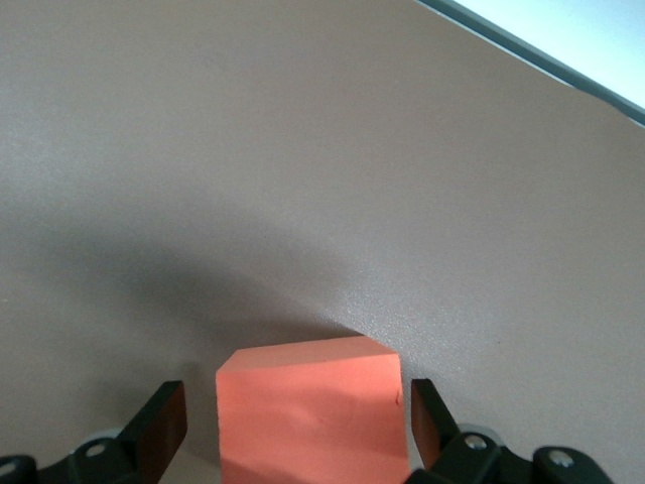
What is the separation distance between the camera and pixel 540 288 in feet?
0.658

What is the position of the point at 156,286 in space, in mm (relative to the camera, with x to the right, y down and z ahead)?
(-79, 20, 183)

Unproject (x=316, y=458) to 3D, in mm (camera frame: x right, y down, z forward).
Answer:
(-3, 68, 123)

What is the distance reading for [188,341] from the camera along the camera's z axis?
0.595ft

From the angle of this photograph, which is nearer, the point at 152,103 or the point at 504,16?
the point at 152,103

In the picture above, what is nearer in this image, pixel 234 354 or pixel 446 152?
pixel 234 354

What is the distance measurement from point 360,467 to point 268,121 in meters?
0.159

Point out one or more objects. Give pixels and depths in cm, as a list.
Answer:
- orange block (313, 417): 12.5 cm

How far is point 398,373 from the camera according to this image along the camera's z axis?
0.130 m

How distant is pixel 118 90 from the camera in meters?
0.194

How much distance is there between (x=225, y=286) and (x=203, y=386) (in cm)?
4.7

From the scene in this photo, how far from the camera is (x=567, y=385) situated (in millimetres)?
195

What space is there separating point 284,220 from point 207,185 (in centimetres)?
4.2

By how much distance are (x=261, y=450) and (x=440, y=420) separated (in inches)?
2.24

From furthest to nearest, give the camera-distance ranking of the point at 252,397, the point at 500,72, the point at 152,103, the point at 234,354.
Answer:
1. the point at 500,72
2. the point at 152,103
3. the point at 234,354
4. the point at 252,397

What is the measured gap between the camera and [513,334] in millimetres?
196

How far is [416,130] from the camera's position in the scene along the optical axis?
0.206 meters

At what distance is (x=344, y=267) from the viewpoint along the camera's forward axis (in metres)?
0.193
